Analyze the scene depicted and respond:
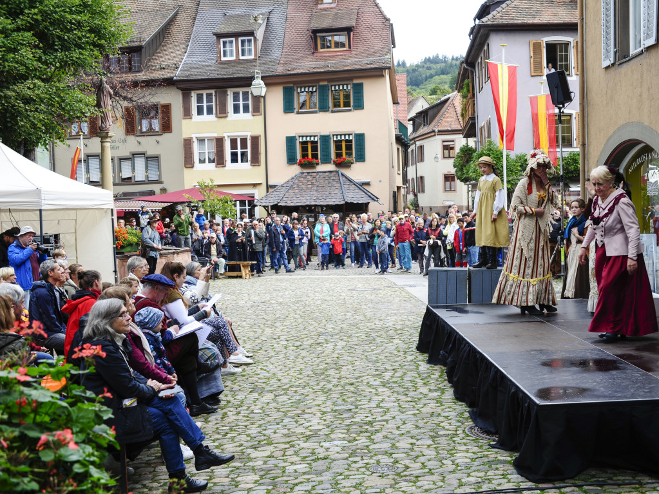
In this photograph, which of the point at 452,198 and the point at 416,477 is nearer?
the point at 416,477

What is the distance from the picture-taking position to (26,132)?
20.5 m

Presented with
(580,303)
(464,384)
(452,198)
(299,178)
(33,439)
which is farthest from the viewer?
(452,198)

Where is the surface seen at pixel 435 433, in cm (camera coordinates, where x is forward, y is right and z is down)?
(615, 90, 157)

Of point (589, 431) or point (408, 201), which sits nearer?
point (589, 431)

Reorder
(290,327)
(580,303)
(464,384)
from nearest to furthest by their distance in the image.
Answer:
1. (464,384)
2. (580,303)
3. (290,327)

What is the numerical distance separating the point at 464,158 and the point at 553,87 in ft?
79.8

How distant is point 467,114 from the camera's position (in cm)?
4203

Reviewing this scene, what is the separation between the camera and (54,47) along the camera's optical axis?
2177 cm

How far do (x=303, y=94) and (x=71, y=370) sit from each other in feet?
119

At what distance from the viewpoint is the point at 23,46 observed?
1995 centimetres

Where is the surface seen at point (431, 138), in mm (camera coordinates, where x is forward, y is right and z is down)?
(65938, 9189, -9828)

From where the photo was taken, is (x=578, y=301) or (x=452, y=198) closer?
(x=578, y=301)

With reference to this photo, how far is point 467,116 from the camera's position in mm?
41312

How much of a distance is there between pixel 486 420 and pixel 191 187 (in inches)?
1347

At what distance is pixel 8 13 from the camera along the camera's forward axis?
20422 mm

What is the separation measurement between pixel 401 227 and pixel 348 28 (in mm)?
19226

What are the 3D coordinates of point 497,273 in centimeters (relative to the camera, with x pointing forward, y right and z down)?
(1048, 241, 38)

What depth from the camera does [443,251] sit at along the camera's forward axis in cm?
2123

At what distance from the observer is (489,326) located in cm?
820

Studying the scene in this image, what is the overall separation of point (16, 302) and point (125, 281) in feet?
3.32

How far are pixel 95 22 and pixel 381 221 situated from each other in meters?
11.1

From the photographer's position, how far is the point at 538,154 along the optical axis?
8.34m
